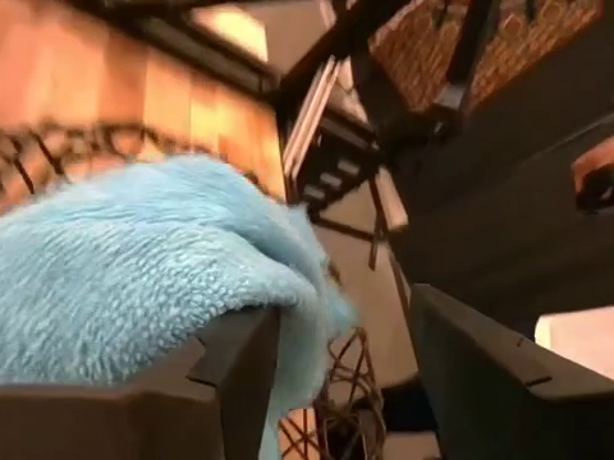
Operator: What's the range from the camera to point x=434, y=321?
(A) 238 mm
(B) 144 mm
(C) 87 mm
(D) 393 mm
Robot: C
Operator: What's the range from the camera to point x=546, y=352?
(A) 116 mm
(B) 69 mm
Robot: B
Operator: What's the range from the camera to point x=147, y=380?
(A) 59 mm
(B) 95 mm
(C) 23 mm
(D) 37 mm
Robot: A
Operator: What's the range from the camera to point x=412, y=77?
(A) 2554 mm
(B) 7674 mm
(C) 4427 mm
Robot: A
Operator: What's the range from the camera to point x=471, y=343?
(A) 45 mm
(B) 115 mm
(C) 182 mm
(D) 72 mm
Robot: D
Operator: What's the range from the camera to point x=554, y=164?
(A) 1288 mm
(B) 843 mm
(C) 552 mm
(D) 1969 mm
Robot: D
